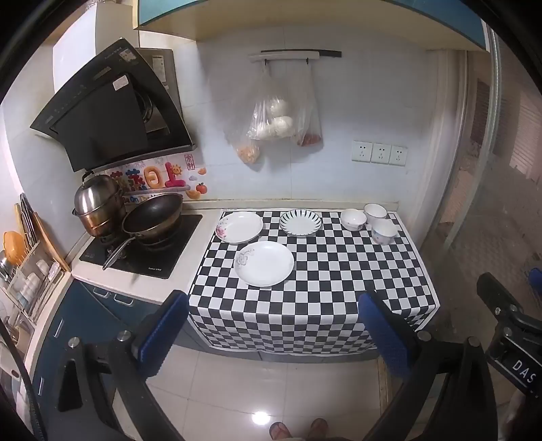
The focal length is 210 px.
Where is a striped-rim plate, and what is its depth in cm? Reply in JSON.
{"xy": [300, 222], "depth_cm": 90.5}
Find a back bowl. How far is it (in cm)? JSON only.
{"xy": [375, 212], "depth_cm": 83.4}
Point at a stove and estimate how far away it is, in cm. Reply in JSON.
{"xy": [142, 251], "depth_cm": 80.8}
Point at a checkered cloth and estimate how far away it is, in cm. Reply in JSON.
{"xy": [338, 281], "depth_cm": 65.0}
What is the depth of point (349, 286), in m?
0.631
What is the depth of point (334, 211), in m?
0.947
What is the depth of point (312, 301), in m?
0.603
